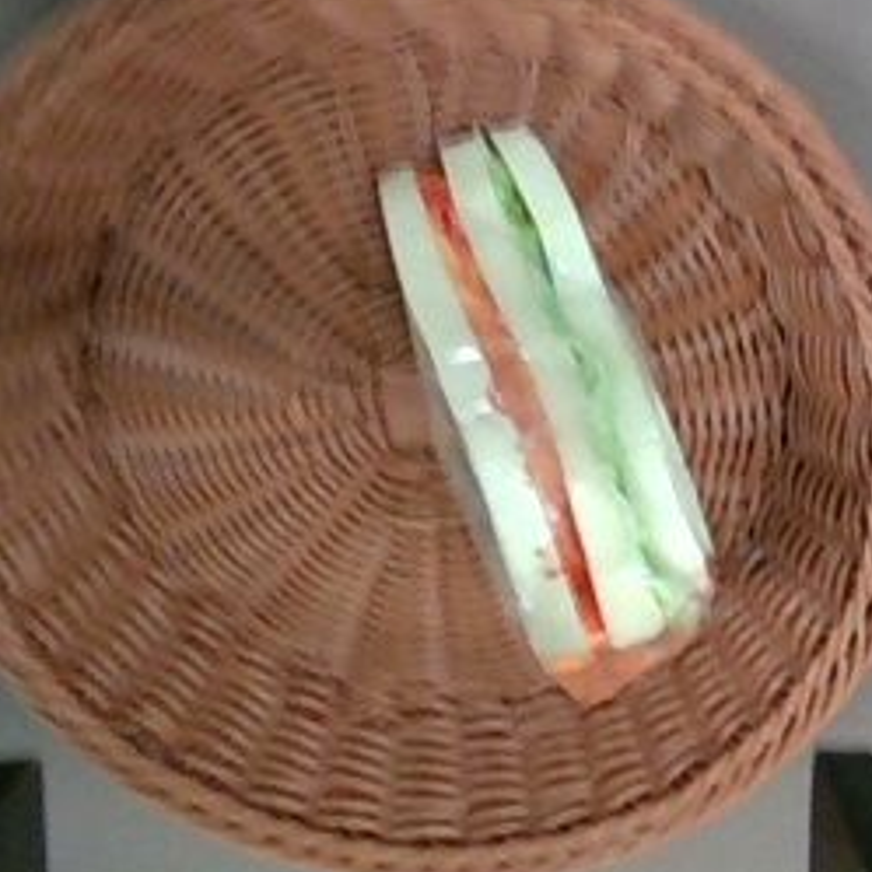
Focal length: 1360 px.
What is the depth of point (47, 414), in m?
0.403
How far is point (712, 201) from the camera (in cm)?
39.0
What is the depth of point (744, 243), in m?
0.392
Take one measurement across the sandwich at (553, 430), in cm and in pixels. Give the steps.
Real size ~ 14.6 cm
Endpoints: (444, 143), (645, 670)
Apparent size = sqrt((645 - 444)**2 + (670 - 143)**2) = 564 px
